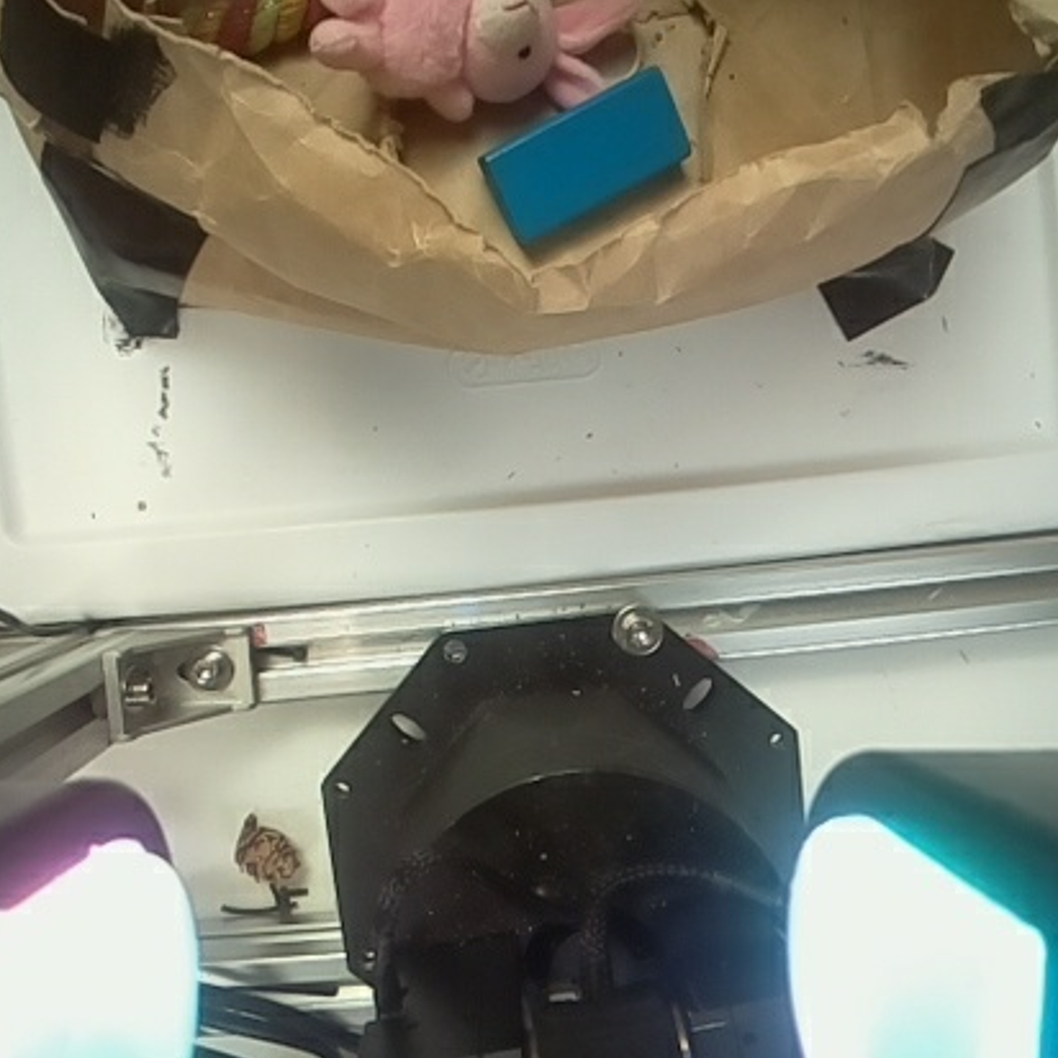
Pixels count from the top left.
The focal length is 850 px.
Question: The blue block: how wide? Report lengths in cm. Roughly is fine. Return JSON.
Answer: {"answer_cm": 3}

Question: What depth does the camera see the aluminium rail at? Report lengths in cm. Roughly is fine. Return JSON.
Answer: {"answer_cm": 30}

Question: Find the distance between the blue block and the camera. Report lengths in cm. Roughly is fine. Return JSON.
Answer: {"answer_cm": 27}

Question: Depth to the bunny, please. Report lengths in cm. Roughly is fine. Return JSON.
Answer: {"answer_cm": 25}

